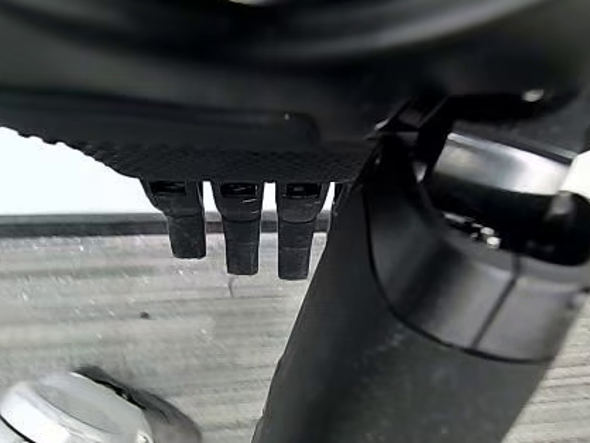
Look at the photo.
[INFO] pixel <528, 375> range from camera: 6 centimeters
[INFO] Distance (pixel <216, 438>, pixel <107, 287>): 24 centimeters
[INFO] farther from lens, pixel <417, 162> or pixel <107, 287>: Pixel <107, 287>
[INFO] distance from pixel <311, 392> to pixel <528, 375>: 4 centimeters
